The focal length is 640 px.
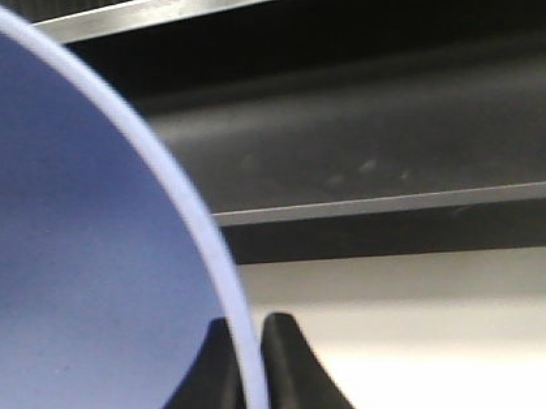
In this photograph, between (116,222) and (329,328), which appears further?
(329,328)

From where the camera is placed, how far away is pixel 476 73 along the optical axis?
1.063ft

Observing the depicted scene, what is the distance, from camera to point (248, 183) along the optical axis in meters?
0.34

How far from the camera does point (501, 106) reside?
1.025 feet

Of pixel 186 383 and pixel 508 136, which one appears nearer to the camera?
pixel 186 383

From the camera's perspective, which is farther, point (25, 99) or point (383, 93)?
point (383, 93)

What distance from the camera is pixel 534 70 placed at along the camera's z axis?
1.036 ft

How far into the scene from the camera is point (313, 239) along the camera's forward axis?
309mm

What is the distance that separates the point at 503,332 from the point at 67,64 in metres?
0.29

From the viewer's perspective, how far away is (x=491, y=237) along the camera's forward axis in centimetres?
28.2

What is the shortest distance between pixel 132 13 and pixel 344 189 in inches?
5.63

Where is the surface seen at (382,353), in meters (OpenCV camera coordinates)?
(0.059, 0.081, 0.351)

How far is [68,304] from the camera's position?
0.14m

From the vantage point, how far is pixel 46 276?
14.4cm

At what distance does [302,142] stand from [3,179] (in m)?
0.22

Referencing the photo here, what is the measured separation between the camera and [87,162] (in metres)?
0.13

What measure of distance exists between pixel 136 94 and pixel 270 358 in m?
0.31

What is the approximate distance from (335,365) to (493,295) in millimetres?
93

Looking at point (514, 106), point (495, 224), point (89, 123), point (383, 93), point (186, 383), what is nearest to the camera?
point (186, 383)

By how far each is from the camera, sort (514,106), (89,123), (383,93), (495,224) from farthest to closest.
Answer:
(383,93), (514,106), (495,224), (89,123)

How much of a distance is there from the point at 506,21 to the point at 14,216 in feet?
0.88

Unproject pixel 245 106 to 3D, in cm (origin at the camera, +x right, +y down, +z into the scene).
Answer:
(-1.6, -5.7, 36.5)

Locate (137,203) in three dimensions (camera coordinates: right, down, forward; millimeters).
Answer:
(-28, 0, 130)
